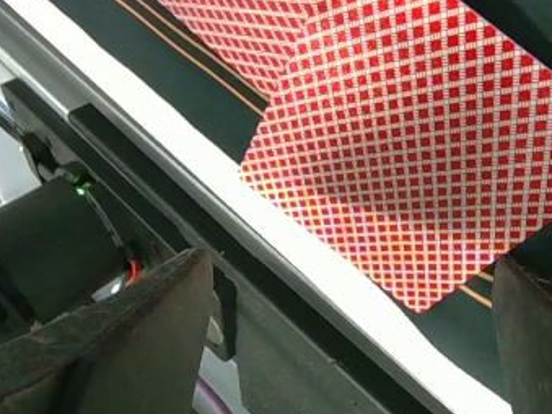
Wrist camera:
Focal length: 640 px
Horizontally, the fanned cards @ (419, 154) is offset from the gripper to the right.
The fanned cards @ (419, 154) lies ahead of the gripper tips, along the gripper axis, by 0.01 meters.
